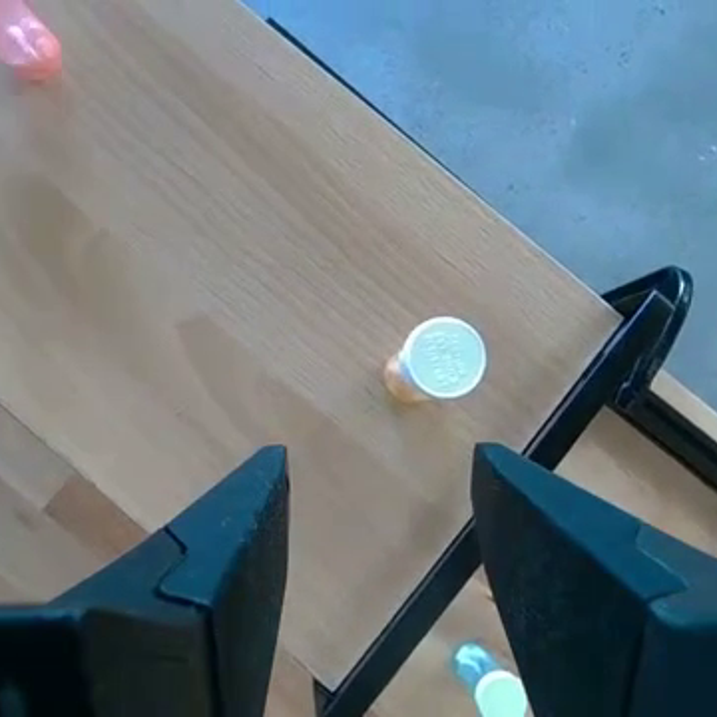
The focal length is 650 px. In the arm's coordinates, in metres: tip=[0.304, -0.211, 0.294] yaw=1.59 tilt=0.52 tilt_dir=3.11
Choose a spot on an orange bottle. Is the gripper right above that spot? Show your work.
Orange bottle: at (437, 363)
Where the gripper would land: (346, 469)
Gap right in the image ≈ 0.027 m
Gap up in the image ≈ 0.033 m
Image right, in the arm's axes = (cos(yaw), sin(yaw)) = (cos(1.59), sin(1.59)) = (-0.019, 1.000)
Image up, in the arm's axes = (-sin(yaw), cos(yaw)) = (-1.000, -0.019)
Move = gap right · image right + gap up · image up = 0.027 · (-0.019, 1.000) + 0.033 · (-1.000, -0.019) = (-0.034, 0.026) m
Goal = tip + move = (0.304, -0.211) + (-0.034, 0.026) = (0.270, -0.185) m
Distance to move = √((-0.034)² + 0.026²) = 0.043 m
Lined up (within 0.02 m)? 0.043 ≥ 0.02, so no
